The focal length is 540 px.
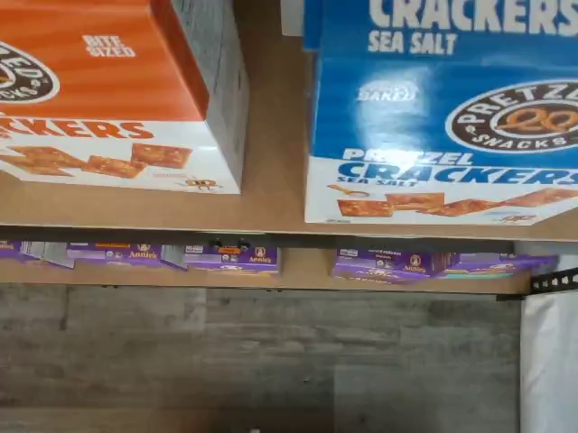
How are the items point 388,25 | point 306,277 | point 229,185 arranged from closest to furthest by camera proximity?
point 388,25
point 229,185
point 306,277

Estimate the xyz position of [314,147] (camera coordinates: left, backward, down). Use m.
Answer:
(-0.007, -0.199, -0.029)

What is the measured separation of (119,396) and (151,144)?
2.920 ft

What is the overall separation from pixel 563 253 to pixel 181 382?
80.0 cm

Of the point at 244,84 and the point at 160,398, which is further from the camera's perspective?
the point at 160,398

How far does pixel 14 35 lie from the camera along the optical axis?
153mm

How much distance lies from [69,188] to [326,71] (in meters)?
0.254

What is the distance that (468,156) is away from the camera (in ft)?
0.655

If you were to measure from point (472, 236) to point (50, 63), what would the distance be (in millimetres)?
259

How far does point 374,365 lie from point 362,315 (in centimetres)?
9.5

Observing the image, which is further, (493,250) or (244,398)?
(244,398)

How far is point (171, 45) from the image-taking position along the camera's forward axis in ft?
0.525

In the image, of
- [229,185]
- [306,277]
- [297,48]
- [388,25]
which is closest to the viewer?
[388,25]

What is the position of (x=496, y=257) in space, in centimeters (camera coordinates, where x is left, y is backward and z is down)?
(-28.8, -78.9, 4.5)

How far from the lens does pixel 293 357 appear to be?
1026mm

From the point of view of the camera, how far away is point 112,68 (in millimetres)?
171

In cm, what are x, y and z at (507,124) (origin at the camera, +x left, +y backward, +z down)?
(-6.6, -17.1, -3.2)

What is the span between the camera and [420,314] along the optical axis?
1035 mm

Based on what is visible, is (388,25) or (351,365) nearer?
(388,25)

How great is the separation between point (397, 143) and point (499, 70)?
0.055 m

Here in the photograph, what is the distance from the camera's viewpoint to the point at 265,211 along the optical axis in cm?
34.1

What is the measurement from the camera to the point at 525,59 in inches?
5.34

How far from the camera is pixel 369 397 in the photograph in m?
1.012
